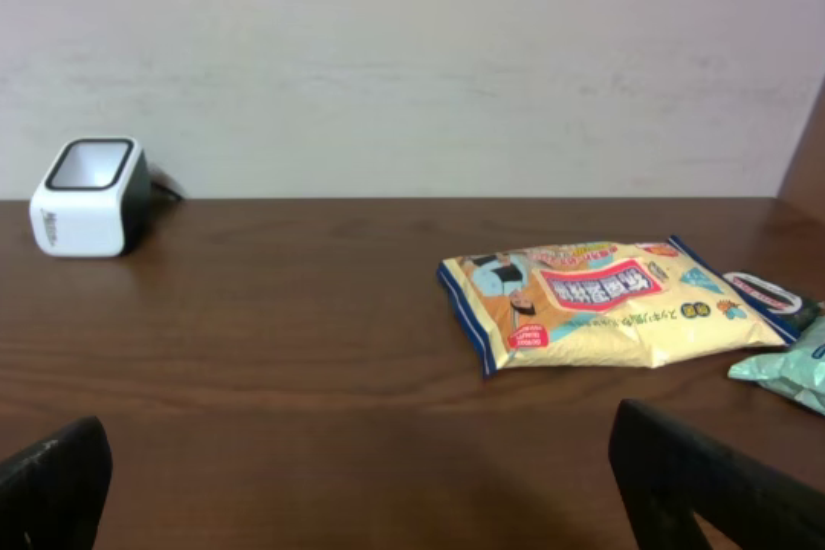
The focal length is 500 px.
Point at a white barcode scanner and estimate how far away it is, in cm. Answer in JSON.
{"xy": [92, 199], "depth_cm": 45.6}
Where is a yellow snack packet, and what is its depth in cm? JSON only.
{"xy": [614, 304], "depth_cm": 36.3}
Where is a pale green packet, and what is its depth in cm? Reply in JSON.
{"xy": [798, 373], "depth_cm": 31.7}
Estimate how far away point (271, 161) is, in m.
0.589
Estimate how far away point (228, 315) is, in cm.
40.7
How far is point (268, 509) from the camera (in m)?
0.261
